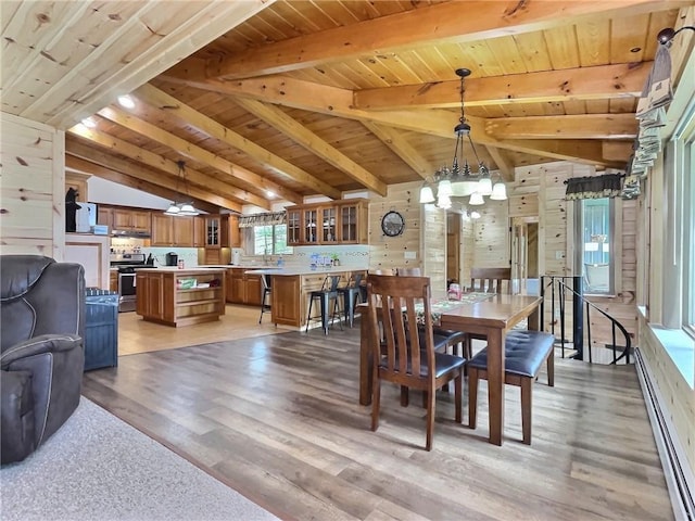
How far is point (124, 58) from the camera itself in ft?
6.88

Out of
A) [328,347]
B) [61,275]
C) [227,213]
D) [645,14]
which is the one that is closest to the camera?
[645,14]

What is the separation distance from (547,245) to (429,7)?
14.8 ft

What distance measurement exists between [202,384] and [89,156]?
19.0 feet

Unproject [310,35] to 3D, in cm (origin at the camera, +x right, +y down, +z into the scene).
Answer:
(-27, -162, 266)

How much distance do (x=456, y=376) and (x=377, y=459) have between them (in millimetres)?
752

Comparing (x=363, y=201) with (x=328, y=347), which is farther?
(x=363, y=201)

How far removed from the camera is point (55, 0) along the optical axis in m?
1.61

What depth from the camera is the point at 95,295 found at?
146 inches

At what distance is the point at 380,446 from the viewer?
7.04 feet

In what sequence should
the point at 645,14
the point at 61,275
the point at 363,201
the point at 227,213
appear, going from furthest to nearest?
the point at 227,213, the point at 363,201, the point at 61,275, the point at 645,14

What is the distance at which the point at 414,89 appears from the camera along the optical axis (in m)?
3.37

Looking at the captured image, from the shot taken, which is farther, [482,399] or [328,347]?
[328,347]

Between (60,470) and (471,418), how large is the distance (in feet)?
7.57

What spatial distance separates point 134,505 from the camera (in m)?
1.59

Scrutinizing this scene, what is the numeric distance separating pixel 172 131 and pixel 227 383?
4.16 m

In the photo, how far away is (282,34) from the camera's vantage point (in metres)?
2.74

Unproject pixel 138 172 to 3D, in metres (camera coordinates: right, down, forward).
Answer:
(-4.12, -1.74, 7.28)

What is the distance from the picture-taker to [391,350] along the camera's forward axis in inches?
90.3

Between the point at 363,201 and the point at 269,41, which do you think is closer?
the point at 269,41

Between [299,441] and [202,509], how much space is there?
71 cm

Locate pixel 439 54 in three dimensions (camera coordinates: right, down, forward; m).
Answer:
(0.69, -1.55, 2.78)

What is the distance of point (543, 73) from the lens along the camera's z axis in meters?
2.84
